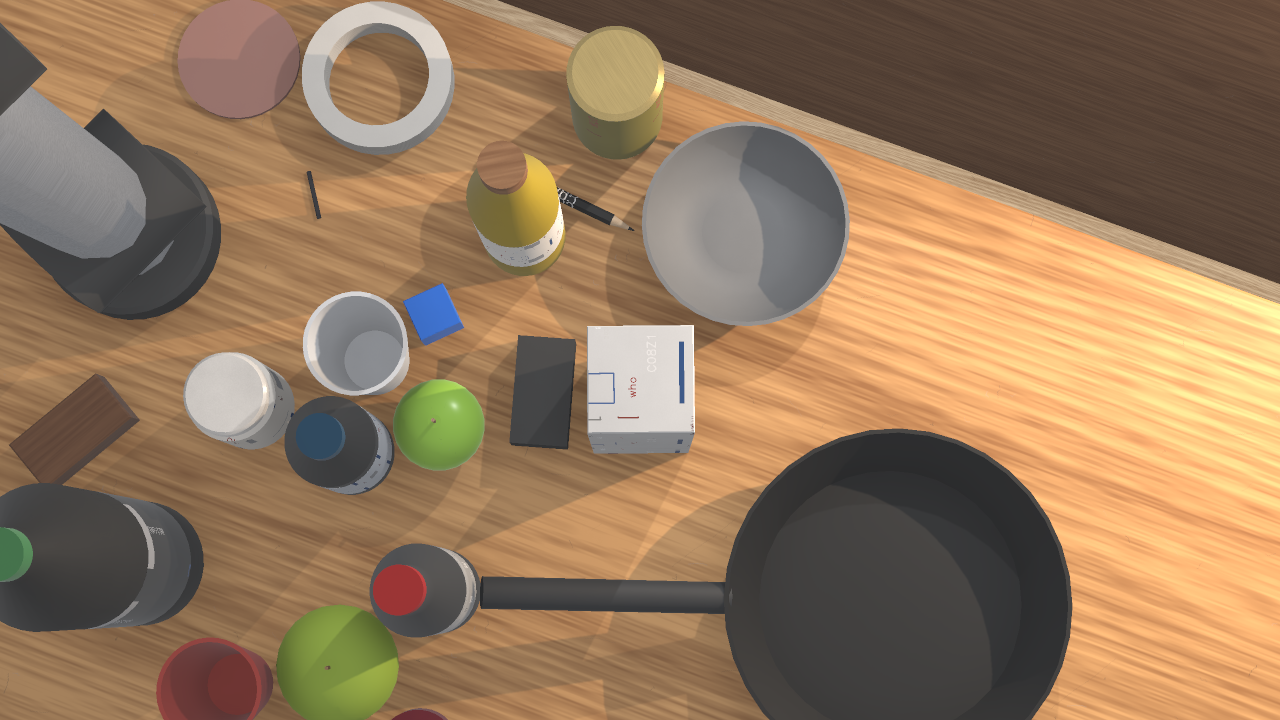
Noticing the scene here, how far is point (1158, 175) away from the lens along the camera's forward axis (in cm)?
206.6

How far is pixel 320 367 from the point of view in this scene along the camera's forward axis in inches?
51.34

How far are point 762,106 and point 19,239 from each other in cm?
123.1

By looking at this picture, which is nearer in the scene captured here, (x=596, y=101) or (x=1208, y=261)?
(x=596, y=101)

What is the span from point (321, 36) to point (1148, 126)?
0.915m

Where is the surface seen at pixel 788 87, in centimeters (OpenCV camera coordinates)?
(17.5, -32.1, 225.3)

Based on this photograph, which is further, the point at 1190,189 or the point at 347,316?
the point at 1190,189

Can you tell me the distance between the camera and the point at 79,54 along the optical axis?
141.1cm

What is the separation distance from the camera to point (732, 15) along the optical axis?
206.6 centimetres

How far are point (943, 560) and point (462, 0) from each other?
1.223 m

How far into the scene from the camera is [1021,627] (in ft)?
4.442

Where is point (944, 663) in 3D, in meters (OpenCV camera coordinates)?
(0.215, 0.214, 1.353)

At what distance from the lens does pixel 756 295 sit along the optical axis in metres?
1.379

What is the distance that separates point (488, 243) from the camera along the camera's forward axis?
4.249 ft

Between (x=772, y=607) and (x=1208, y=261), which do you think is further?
(x=1208, y=261)

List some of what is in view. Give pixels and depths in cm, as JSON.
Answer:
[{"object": "bottle", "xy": [339, 446], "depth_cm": 123.2}, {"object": "cube", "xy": [433, 314], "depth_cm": 135.6}]

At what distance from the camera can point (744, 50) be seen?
2174 millimetres

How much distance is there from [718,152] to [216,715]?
20.96 inches
